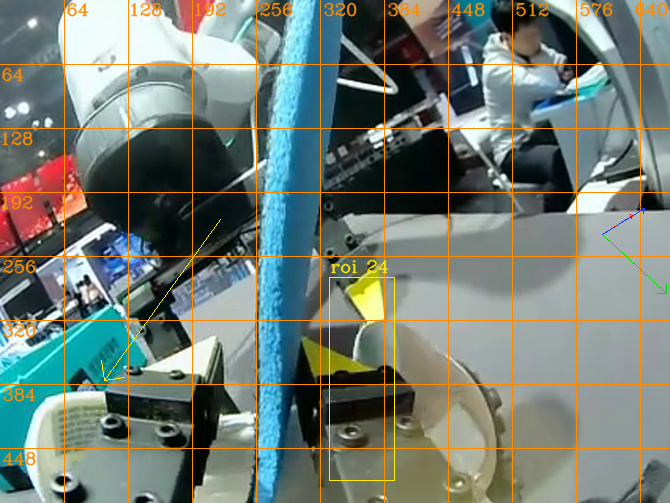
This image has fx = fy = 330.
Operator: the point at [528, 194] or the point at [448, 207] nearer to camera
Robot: the point at [528, 194]
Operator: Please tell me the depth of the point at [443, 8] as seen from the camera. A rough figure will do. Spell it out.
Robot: three hundred thirty-six centimetres
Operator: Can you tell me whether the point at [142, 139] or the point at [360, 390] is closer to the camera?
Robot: the point at [360, 390]
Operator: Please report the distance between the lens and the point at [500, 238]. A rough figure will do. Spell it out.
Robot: thirty-six centimetres
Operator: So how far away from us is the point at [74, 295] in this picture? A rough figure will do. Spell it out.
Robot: four hundred fifty-nine centimetres
